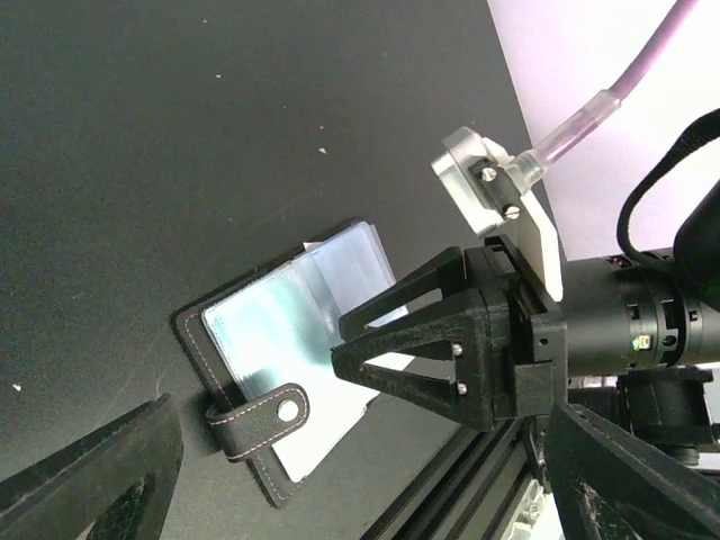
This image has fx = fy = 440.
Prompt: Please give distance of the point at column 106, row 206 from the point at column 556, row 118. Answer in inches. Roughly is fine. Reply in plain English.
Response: I get 28 inches.

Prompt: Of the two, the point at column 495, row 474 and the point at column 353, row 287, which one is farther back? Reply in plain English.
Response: The point at column 495, row 474 is further away.

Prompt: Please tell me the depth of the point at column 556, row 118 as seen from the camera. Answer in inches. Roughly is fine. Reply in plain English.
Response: It's 28 inches away.

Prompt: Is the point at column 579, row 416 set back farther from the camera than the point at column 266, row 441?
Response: nope

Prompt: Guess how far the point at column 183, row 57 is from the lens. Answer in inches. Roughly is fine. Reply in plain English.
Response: Its depth is about 9 inches.

